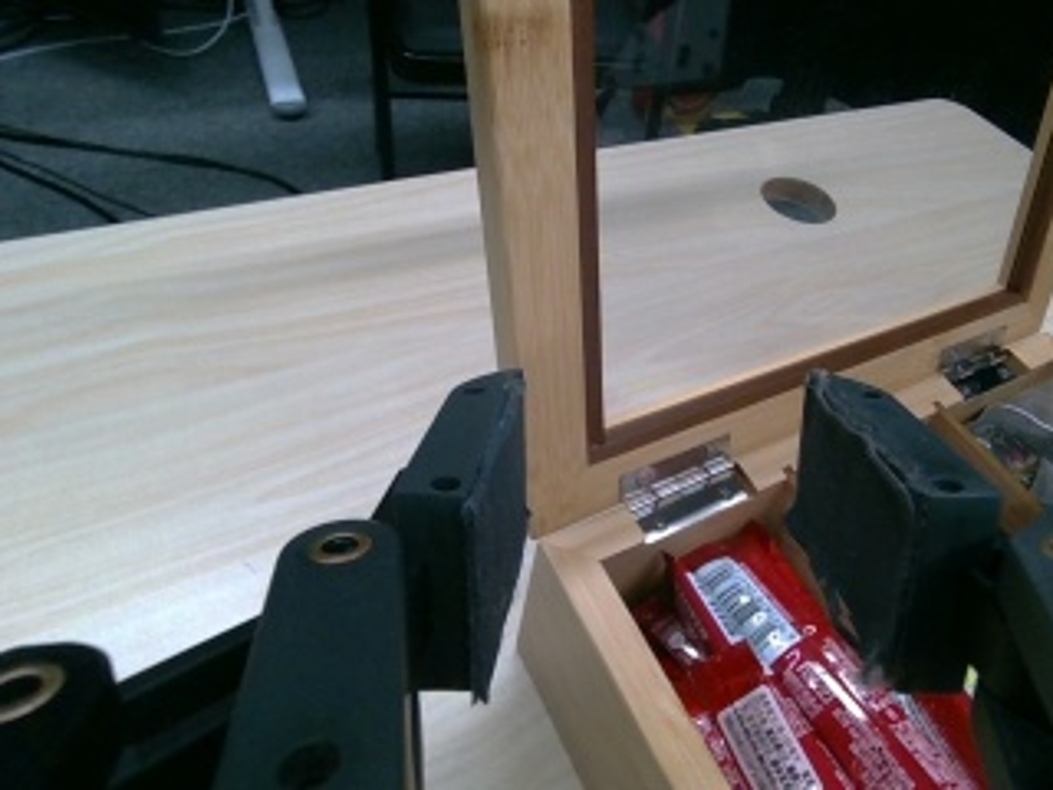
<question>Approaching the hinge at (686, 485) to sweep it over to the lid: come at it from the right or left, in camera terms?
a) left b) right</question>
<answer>a</answer>
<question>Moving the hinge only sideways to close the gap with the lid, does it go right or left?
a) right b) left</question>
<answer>a</answer>
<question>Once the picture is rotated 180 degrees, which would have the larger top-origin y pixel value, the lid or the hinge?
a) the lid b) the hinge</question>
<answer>a</answer>
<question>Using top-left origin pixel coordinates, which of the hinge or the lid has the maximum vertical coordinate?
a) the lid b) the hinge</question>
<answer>b</answer>
